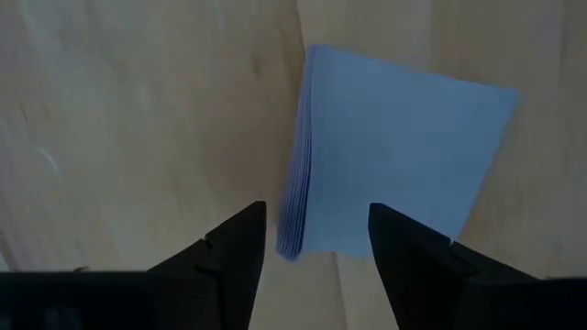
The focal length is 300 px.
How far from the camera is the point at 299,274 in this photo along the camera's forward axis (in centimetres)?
13.1

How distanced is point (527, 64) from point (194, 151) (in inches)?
5.08

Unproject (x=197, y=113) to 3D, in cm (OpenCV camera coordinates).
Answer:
(-3.6, -2.0, 11.0)

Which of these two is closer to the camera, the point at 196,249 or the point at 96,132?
the point at 196,249

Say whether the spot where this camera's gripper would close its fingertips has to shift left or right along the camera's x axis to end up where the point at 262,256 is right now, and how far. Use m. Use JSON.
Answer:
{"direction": "left", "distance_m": 0.021}

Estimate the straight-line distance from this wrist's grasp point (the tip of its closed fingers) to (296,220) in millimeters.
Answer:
14

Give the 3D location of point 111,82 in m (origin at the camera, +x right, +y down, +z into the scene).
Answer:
(-0.066, -0.031, 0.106)

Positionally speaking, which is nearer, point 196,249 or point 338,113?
point 196,249

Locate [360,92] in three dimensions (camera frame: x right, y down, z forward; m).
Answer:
(0.024, -0.027, 0.107)

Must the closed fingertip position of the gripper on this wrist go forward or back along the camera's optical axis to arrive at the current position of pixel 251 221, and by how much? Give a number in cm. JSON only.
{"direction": "back", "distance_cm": 2.2}

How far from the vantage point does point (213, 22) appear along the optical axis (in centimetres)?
10.2

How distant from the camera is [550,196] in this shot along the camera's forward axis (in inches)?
4.89

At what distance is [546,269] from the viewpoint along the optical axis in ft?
0.44

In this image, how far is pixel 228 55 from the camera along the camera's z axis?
105mm

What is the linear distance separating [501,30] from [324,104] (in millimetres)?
69

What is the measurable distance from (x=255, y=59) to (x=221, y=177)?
4.7cm

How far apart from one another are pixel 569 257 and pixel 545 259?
0.01 metres

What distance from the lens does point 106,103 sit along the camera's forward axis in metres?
0.11

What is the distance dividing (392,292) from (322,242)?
4.0 centimetres

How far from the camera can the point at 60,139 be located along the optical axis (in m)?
0.11

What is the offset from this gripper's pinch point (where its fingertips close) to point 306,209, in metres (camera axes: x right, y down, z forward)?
(-0.006, -0.002, 0.010)

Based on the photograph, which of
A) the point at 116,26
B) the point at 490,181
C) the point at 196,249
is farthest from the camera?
the point at 490,181

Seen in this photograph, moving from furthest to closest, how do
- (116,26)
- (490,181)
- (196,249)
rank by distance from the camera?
(490,181), (116,26), (196,249)

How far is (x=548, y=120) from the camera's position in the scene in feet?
0.38

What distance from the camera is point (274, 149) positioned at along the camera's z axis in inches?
4.53

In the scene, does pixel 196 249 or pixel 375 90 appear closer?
pixel 196 249

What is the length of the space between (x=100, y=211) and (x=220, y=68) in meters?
0.08
